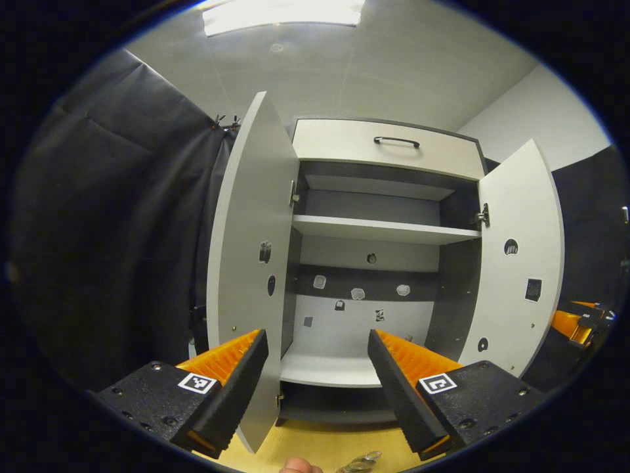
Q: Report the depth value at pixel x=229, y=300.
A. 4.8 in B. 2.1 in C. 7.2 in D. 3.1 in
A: C
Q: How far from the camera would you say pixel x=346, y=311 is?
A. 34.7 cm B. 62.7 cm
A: B
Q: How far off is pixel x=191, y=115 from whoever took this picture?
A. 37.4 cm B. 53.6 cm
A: B
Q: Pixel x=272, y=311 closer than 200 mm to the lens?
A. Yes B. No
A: B
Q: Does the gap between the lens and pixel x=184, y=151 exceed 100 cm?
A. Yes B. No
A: B
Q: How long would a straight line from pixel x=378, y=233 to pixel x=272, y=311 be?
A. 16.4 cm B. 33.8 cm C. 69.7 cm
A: B
